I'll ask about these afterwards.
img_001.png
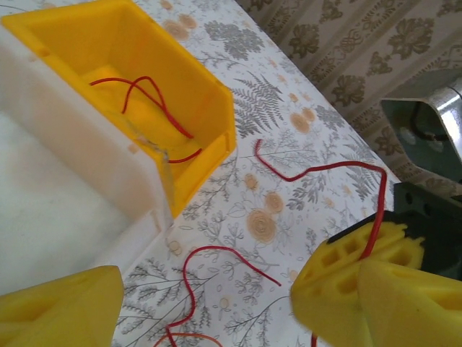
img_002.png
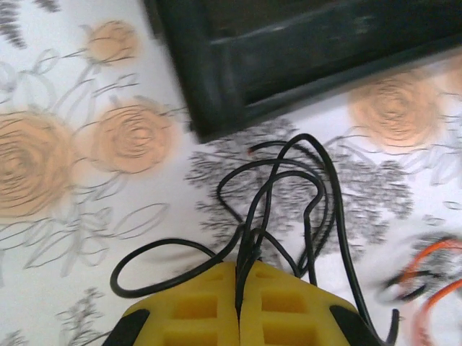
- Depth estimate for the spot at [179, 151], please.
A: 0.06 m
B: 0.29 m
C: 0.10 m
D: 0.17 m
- C
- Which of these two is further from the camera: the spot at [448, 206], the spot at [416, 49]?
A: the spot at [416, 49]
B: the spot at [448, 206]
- B
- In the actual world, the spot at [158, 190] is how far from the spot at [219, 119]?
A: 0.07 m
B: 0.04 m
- B
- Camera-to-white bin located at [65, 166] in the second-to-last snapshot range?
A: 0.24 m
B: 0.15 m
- A
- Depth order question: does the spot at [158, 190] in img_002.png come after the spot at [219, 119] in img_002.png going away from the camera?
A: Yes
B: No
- A
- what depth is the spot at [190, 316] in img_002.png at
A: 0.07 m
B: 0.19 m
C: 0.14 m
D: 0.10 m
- A
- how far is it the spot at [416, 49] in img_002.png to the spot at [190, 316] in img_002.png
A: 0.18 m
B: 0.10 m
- B
